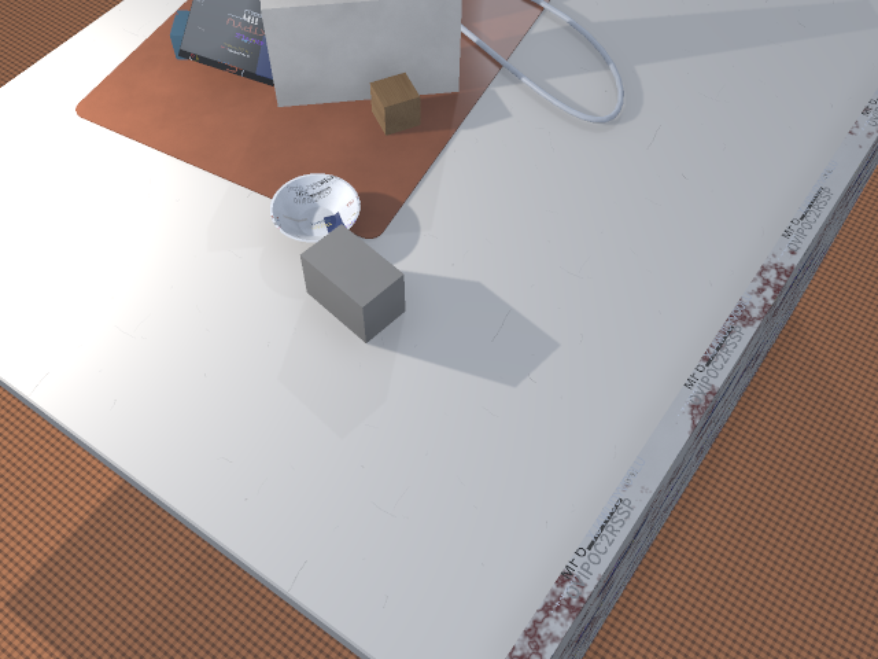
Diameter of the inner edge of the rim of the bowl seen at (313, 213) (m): 0.079 m
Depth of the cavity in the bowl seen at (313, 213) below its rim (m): 0.021 m
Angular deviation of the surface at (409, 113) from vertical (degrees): 0 degrees
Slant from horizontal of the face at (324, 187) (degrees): 44 degrees
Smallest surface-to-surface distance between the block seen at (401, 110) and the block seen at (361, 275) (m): 0.165 m
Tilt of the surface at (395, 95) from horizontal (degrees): 1 degree
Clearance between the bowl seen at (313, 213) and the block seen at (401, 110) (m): 0.091 m
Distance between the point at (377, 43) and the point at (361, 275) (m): 0.274 m
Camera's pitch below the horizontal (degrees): 57 degrees
